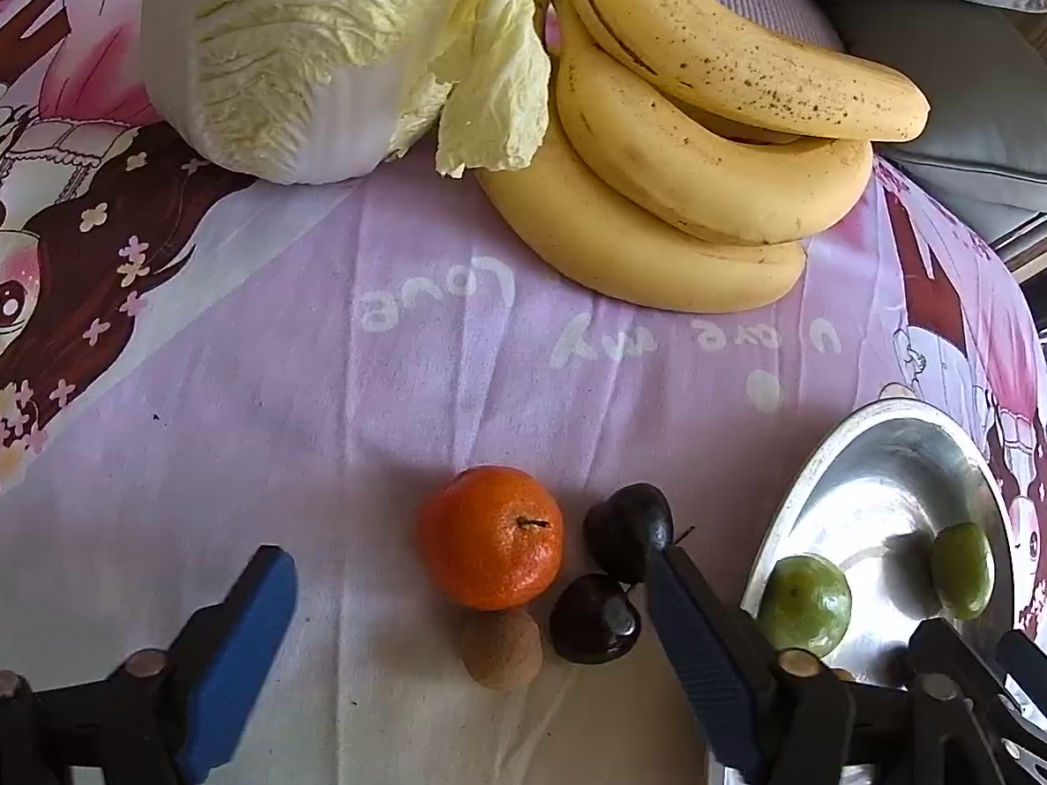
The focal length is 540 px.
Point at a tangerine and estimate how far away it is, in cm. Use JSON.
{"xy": [492, 527], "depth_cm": 13.8}
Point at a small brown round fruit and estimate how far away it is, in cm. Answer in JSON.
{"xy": [502, 646], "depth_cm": 14.2}
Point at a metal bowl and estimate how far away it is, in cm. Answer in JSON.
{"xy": [899, 472], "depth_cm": 20.1}
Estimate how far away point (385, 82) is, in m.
0.120
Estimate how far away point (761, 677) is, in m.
0.065
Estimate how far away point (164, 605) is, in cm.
14.0
